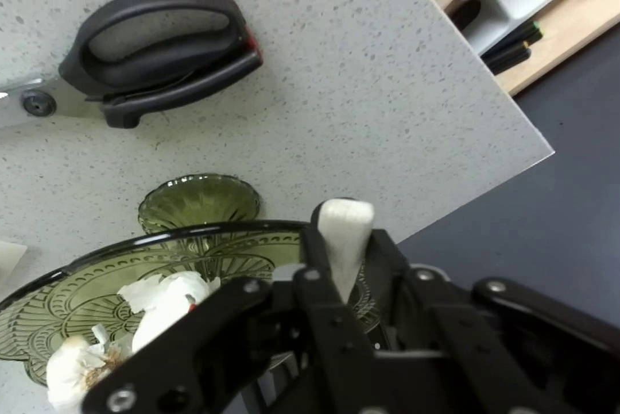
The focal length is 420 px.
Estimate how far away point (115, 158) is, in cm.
32.3
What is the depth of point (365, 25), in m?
0.271
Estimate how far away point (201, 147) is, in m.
0.331
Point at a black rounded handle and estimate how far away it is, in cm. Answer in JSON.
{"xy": [182, 53], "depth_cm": 24.1}
